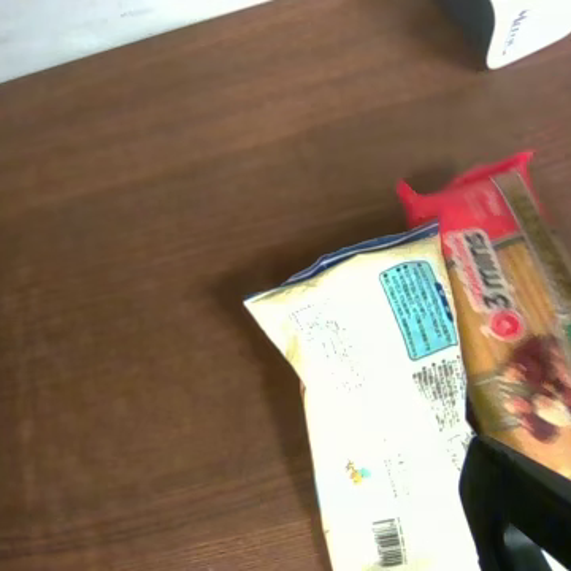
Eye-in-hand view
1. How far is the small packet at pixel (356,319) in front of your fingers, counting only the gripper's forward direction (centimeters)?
21.2 cm more.
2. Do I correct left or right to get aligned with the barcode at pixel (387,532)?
The answer is right.
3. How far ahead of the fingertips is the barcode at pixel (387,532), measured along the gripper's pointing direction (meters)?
I'd say 0.139 m.
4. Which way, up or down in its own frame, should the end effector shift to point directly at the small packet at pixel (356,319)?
Go down.
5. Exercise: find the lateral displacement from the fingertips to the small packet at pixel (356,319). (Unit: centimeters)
Probably 9.2 cm right.
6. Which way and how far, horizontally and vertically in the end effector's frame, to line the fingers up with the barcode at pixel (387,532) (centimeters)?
You'd move 10.6 cm right and 19.3 cm down.
